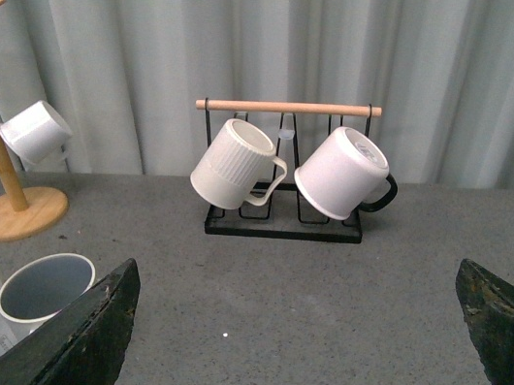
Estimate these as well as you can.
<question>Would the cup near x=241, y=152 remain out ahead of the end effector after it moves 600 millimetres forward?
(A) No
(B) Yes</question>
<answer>A</answer>
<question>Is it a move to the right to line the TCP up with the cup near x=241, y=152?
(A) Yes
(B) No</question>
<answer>B</answer>
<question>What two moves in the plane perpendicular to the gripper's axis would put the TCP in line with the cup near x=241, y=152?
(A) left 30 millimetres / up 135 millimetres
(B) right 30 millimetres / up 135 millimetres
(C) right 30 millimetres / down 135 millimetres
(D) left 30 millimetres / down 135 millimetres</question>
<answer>D</answer>
